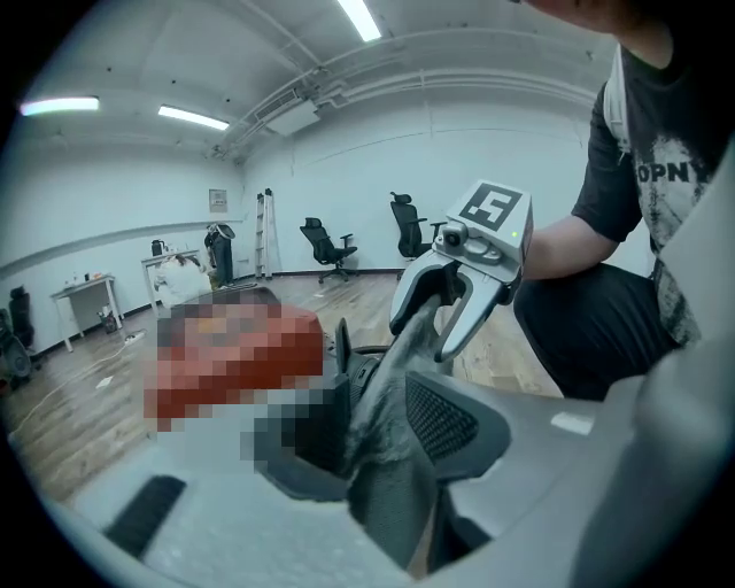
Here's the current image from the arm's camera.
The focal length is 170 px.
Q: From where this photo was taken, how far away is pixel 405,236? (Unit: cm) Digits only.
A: 210.5
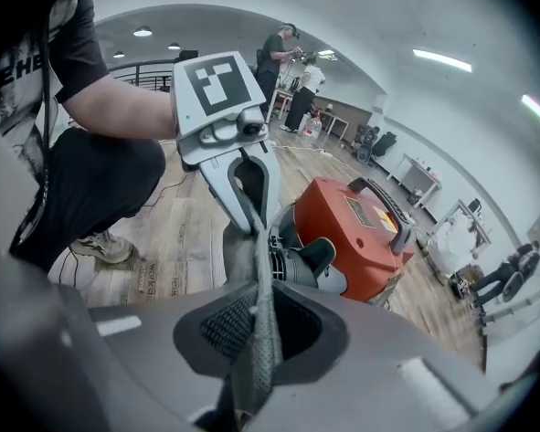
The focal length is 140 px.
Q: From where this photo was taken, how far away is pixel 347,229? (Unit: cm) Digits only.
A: 15.2
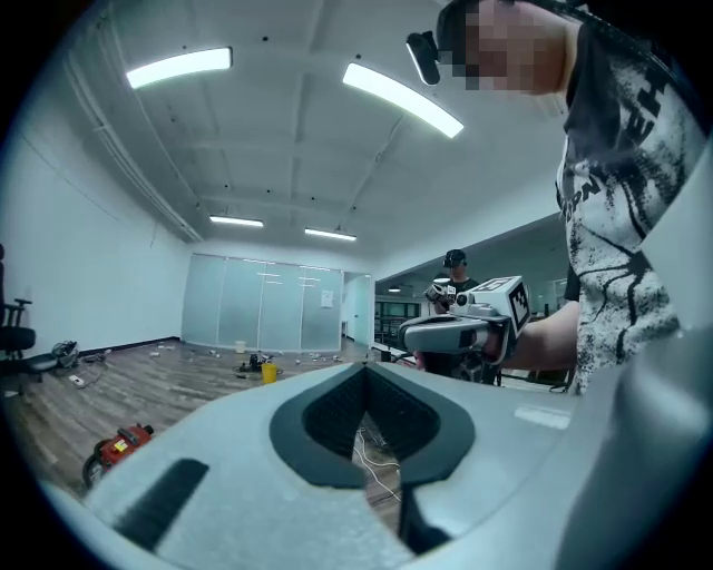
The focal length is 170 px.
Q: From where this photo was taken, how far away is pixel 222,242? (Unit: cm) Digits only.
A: 395.5
